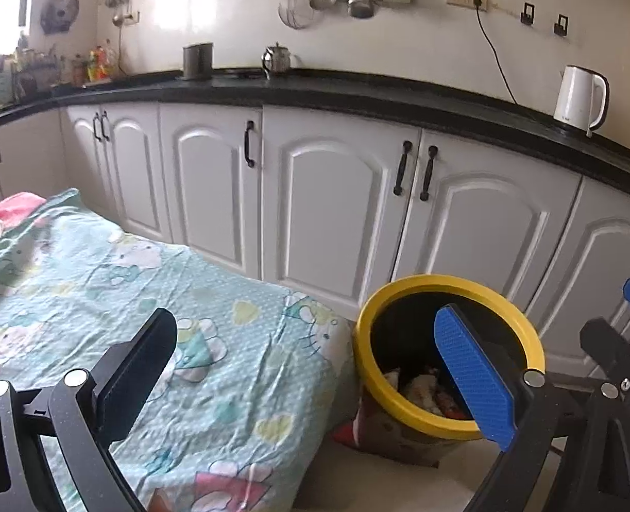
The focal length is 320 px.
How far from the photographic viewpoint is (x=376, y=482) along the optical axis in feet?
0.925

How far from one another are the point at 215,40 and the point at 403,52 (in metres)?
0.883

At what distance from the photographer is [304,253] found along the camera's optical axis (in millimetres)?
903

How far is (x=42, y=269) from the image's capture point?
1.052 feet

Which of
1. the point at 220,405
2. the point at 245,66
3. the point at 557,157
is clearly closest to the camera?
the point at 220,405

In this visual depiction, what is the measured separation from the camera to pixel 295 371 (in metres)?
0.273

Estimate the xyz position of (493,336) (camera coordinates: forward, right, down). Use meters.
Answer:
(0.442, 0.285, 0.134)

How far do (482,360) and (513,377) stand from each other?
1.2 cm

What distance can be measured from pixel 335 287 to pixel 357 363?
57.1 cm

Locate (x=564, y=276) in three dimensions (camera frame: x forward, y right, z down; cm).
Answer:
(62.0, 63.2, 6.9)

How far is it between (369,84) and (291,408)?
1.110 metres

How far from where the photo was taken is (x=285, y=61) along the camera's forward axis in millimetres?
1055

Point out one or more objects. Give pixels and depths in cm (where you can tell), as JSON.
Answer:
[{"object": "wrappers", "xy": [420, 387], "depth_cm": 50.8}, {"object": "trash bin", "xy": [448, 426], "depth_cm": 27.0}, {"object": "white kettle", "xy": [580, 100]}, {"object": "white cupboards", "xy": [338, 207], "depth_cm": 78.5}, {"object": "light green cloth", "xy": [60, 310], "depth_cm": 27.5}, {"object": "small metal teapot", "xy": [276, 58], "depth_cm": 103.1}]

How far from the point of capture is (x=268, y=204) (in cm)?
86.4

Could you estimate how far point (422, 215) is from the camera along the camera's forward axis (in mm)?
707

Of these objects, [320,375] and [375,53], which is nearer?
[320,375]

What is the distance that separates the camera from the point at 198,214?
3.280 ft

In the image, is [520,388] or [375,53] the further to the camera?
[375,53]
